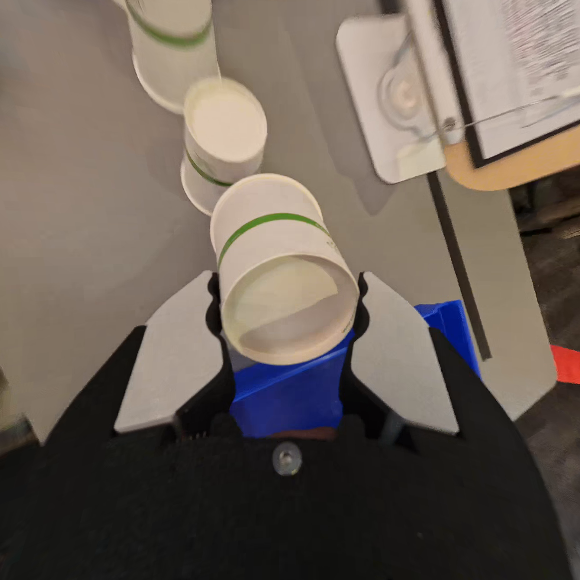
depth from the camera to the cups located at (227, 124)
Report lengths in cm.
19.0
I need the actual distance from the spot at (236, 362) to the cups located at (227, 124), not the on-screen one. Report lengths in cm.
24.3
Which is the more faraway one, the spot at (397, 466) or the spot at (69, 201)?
spot at (69, 201)
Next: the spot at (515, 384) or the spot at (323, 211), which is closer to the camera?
spot at (323, 211)
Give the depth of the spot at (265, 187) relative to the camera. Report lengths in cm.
13.9
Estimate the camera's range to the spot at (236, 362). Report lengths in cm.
29.7
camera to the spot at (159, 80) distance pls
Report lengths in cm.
24.7
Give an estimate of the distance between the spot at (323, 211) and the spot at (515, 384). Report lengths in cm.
48.1
